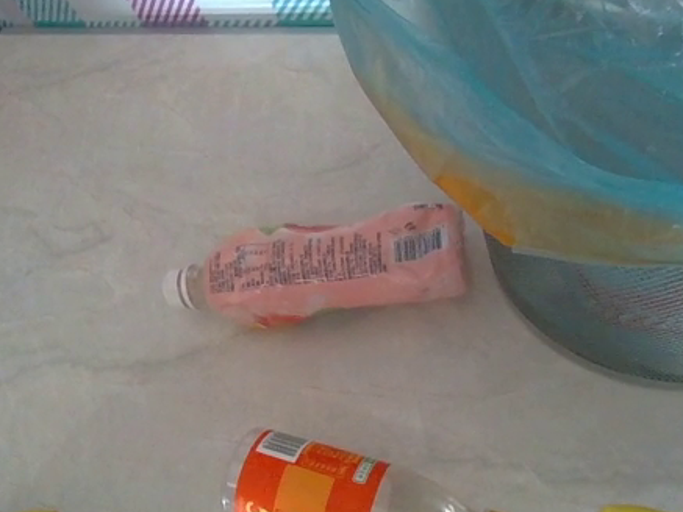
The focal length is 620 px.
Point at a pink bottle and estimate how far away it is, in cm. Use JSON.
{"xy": [268, 277], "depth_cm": 39.1}
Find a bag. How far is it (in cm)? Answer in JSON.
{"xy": [615, 116], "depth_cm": 14.2}
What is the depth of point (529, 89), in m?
0.147
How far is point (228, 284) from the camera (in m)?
0.400
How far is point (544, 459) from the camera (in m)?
0.353
